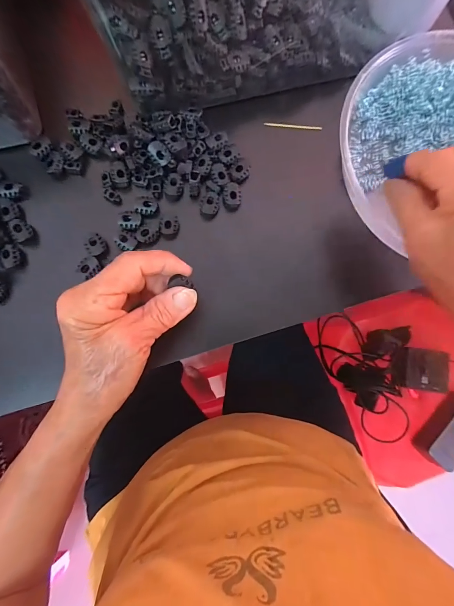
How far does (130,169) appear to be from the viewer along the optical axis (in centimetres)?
28.2

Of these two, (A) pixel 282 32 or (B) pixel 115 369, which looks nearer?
(B) pixel 115 369

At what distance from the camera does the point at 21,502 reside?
0.696ft

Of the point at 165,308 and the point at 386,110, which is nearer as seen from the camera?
the point at 165,308

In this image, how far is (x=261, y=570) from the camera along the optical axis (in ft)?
0.681

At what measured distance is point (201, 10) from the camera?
247 millimetres

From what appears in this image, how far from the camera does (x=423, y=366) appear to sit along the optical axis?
520 millimetres

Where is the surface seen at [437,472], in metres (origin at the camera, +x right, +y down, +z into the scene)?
(0.363, 0.293, 0.523)

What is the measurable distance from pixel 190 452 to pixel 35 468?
0.162 meters

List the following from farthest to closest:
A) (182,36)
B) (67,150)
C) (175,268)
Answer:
(67,150) > (182,36) > (175,268)

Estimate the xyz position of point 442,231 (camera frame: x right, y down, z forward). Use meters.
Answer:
(0.142, -0.047, 0.199)

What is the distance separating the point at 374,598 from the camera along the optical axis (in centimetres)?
17.5

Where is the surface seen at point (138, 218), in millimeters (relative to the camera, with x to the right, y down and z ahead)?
(-81, -77, 277)

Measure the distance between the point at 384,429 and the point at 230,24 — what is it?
2.061 feet

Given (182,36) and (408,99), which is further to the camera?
(408,99)

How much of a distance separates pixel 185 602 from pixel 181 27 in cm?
42.2

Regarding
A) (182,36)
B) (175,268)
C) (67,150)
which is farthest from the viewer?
(67,150)

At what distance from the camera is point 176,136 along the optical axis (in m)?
0.279

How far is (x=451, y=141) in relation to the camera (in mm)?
294

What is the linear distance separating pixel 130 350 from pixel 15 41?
298 mm

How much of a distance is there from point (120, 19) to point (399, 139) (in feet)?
0.881

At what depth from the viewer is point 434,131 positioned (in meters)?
0.297
